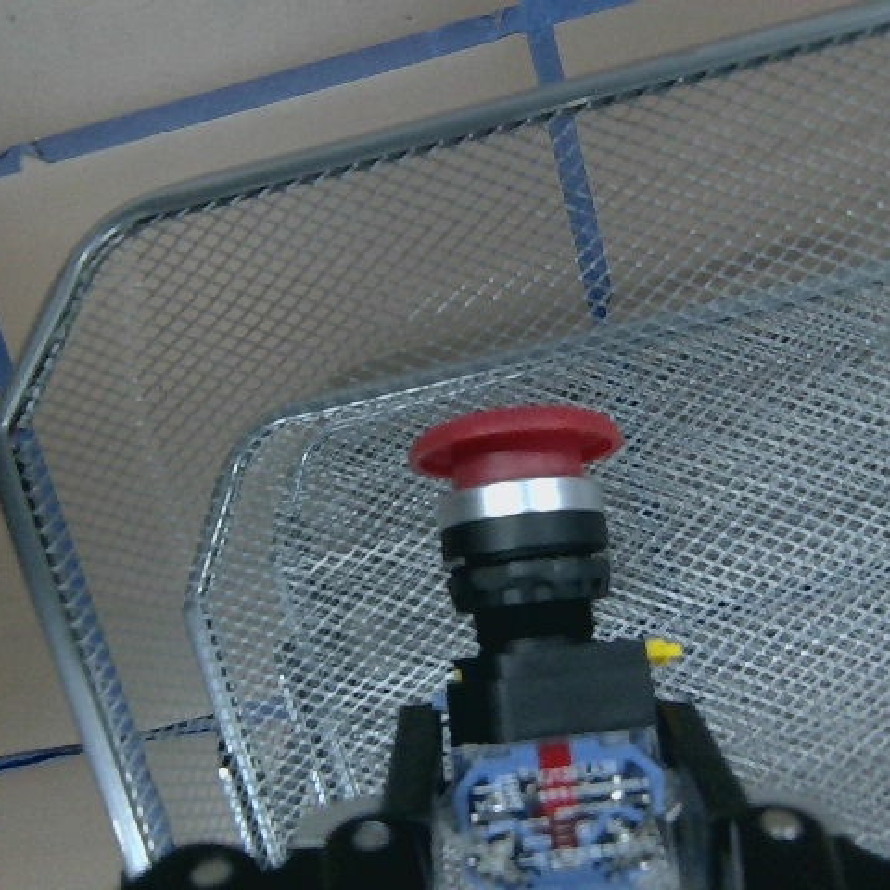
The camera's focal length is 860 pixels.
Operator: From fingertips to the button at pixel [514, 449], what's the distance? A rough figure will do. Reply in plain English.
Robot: I'd put it at 59mm.
